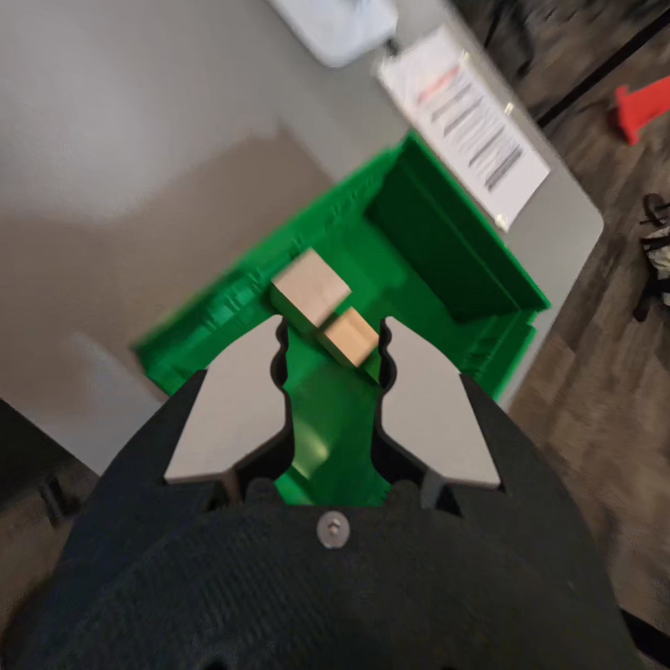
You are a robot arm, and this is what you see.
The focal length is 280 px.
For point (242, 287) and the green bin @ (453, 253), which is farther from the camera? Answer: the green bin @ (453, 253)
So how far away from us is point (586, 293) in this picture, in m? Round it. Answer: approximately 1.59 meters
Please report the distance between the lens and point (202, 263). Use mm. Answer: approximately 272 millimeters
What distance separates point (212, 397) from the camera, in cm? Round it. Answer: approximately 8 centimeters
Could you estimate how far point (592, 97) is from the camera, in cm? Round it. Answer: approximately 196 centimeters
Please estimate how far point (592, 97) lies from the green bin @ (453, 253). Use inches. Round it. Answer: approximately 111 inches
